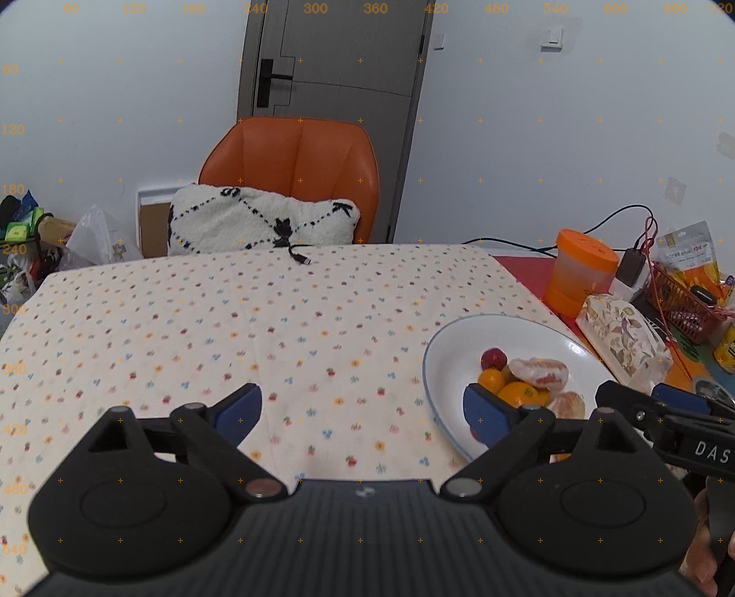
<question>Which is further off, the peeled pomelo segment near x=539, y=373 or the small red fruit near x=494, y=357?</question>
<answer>small red fruit</answer>
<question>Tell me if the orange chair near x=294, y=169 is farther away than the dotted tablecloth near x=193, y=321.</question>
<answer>Yep</answer>
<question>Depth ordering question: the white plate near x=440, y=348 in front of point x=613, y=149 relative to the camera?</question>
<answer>Yep</answer>
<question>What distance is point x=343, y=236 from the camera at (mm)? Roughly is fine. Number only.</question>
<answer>779</answer>
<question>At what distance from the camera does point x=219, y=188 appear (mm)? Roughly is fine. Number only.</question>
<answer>741</answer>
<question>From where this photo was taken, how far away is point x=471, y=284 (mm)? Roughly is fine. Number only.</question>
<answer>460</answer>
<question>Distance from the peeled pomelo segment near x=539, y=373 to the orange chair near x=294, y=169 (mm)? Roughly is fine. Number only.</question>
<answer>799</answer>
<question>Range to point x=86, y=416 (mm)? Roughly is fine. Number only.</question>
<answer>195</answer>
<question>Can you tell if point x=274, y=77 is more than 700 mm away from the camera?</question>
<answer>Yep</answer>
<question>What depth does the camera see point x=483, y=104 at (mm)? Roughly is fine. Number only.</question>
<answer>1103</answer>
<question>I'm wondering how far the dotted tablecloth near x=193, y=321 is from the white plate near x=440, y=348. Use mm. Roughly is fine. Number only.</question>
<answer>241</answer>
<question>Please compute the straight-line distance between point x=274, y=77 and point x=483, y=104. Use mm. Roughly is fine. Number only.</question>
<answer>904</answer>
